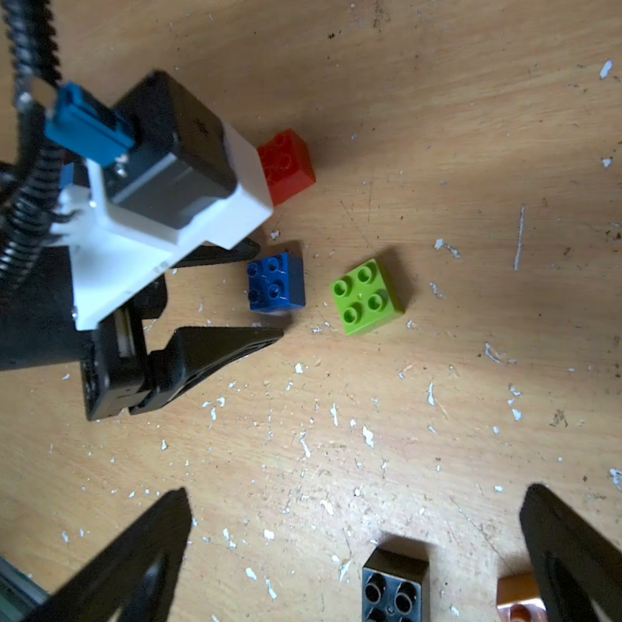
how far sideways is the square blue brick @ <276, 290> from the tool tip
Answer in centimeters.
Close to 4.5 centimeters left.
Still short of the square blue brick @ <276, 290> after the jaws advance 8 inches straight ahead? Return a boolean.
False
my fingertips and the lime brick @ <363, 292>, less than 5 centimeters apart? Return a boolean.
False
